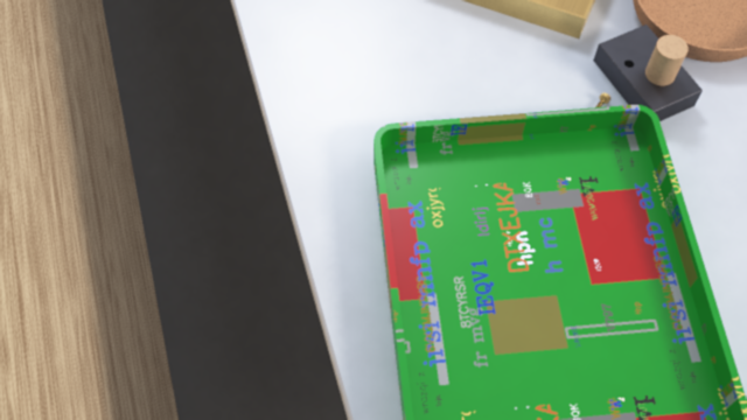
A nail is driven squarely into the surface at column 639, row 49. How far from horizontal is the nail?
90 degrees.
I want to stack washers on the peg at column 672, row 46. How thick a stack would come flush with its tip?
3.4 centimetres.
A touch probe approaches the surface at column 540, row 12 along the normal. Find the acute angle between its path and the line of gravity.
89 degrees.
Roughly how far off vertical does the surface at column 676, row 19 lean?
90 degrees.
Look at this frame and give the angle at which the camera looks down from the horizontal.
60 degrees.
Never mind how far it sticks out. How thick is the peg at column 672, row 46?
2.5 centimetres.
